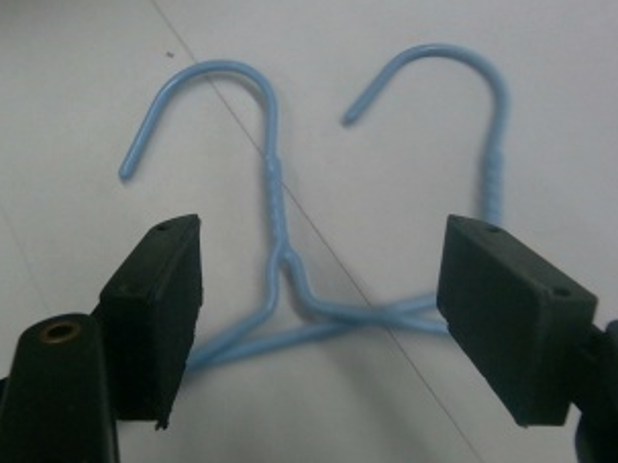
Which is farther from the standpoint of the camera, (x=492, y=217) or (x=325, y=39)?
(x=325, y=39)

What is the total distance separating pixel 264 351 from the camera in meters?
0.142

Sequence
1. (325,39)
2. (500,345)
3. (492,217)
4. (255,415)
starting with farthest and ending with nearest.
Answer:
(325,39), (492,217), (255,415), (500,345)

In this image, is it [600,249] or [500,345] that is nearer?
[500,345]

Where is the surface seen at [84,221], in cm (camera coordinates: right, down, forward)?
(-8.1, -0.4, 15.5)

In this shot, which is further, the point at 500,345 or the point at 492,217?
the point at 492,217

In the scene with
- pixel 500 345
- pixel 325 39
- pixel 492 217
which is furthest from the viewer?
pixel 325 39

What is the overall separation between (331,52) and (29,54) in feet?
0.413

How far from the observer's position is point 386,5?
187 millimetres

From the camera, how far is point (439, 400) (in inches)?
5.51

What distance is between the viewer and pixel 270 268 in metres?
0.151

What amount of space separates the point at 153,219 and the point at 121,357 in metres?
0.092

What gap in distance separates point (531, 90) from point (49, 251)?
189mm

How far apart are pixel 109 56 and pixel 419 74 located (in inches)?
4.97

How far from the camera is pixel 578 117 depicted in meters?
0.172

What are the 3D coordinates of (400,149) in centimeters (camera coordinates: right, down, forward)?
(3.4, -3.0, 16.6)

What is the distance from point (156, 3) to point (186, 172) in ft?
0.272

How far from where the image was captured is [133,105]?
6.69 inches

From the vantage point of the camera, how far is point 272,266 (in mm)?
151

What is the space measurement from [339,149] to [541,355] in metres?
0.110

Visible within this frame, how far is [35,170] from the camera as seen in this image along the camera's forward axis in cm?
16.0

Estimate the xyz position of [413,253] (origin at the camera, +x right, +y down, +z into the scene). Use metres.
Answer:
(0.035, 0.008, 0.154)

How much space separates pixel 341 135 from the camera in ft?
0.550
